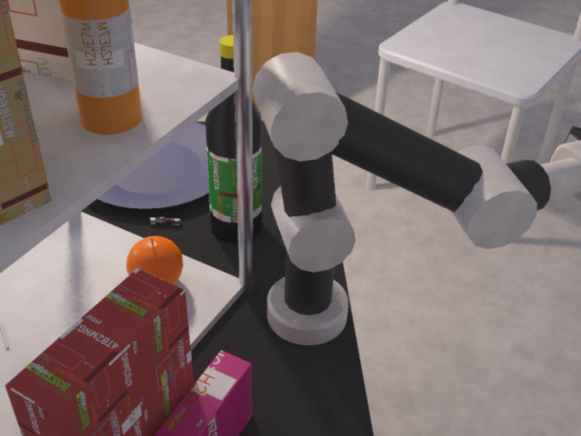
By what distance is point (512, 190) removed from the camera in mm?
756

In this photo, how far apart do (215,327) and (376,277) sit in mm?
1028

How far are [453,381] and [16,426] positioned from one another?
109.6cm

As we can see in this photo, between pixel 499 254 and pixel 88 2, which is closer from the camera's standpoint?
pixel 88 2

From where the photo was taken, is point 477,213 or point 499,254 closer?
point 477,213

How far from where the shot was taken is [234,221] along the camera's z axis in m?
1.05

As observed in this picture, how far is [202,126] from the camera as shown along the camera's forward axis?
4.216ft

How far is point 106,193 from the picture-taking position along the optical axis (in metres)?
1.14

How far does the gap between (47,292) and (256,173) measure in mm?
319

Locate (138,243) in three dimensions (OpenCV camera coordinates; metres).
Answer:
(-0.197, 0.034, 0.954)

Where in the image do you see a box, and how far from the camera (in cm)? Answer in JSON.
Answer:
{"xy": [111, 366], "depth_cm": 61.9}

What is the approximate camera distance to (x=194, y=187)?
3.806ft

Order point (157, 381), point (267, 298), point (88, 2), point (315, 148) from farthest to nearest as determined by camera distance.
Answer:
point (267, 298) > point (315, 148) > point (157, 381) > point (88, 2)

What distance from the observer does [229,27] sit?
91.24 inches

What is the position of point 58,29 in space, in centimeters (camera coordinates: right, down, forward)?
(-23.5, -19.1, 74.5)

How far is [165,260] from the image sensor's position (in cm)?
93.8

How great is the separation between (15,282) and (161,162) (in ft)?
1.10

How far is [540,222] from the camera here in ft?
6.96
